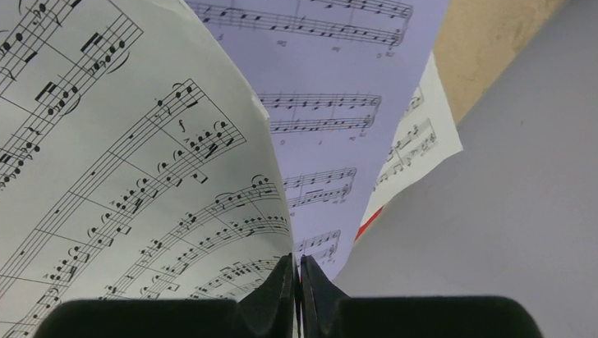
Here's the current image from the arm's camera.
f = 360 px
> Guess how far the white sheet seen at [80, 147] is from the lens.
about 136 mm
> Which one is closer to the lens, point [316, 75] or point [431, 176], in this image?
point [316, 75]
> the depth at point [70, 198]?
about 143 mm
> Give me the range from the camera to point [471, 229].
about 319 mm
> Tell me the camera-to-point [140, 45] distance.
about 127 mm
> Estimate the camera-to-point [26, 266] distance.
about 145 mm
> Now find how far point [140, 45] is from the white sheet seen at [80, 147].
about 45 mm
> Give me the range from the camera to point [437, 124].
about 266 mm
